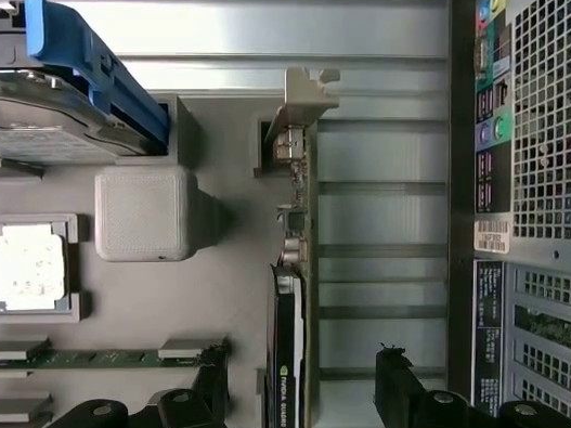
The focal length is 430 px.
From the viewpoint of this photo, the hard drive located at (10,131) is 16 cm away.
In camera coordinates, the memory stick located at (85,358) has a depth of 24 cm.
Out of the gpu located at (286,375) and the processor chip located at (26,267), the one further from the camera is the processor chip.
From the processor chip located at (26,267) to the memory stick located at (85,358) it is 6 cm.
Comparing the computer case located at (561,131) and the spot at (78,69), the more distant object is the computer case located at (561,131).
